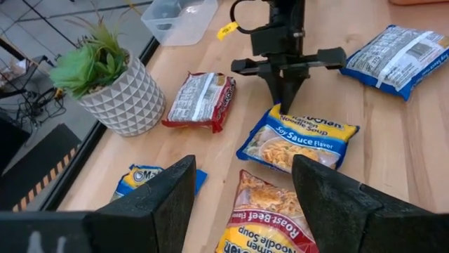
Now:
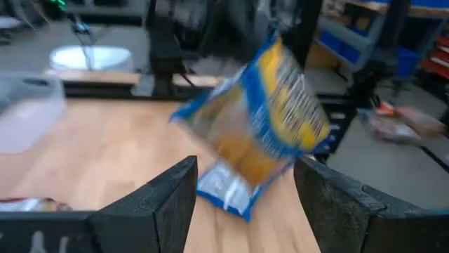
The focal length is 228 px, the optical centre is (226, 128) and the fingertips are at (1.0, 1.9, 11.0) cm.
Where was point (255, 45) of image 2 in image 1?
out of view
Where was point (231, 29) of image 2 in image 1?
out of view
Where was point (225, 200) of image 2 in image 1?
[379, 77]
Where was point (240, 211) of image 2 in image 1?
[398, 89]
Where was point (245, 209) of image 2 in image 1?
[404, 87]
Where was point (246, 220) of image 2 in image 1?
[403, 98]
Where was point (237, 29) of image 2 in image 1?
out of view
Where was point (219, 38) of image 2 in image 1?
out of view
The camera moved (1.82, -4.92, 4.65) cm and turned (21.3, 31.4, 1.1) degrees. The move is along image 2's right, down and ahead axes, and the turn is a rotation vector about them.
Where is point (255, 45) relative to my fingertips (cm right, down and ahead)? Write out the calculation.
Match in image 1: out of view, so can't triangulate
Depth by eye ~ 21.0 cm
Right of the camera = (x - centre x) * depth / focal length = (255 - 226) * 21.0 / 228 = 2.7 cm
Down from the camera = (y - centre y) * depth / focal length = (45 - 128) * 21.0 / 228 = -7.6 cm
Offset = (right, down, depth) - fingertips = (2.7, -7.6, 21.0) - (1.0, 1.9, 11.0) = (1.7, -9.5, 10.0) cm
Between the fingers? no
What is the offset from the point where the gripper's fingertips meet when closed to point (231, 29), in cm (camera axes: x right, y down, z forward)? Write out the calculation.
Match in image 1: out of view, so can't triangulate
Depth by eye ~ 22.1 cm
Right of the camera = (x - centre x) * depth / focal length = (231 - 226) * 22.1 / 228 = 0.5 cm
Down from the camera = (y - centre y) * depth / focal length = (29 - 128) * 22.1 / 228 = -9.6 cm
Offset = (right, down, depth) - fingertips = (0.5, -9.6, 22.1) - (1.0, 1.9, 11.0) = (-0.5, -11.5, 11.1) cm
Between the fingers? no
